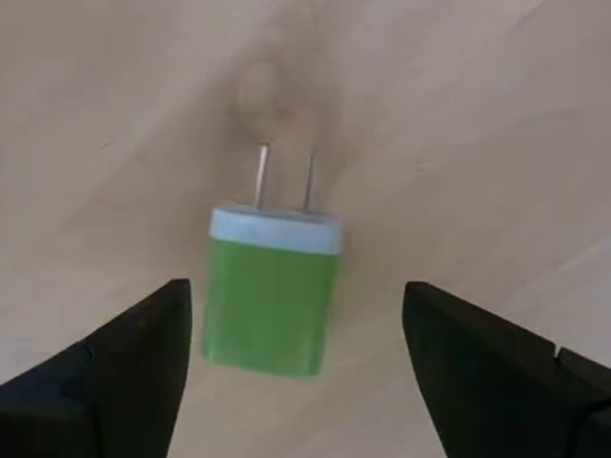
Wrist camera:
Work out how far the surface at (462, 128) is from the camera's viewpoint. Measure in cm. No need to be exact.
approximately 14 cm
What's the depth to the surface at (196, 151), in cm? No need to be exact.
approximately 15 cm
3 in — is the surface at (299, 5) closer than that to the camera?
no
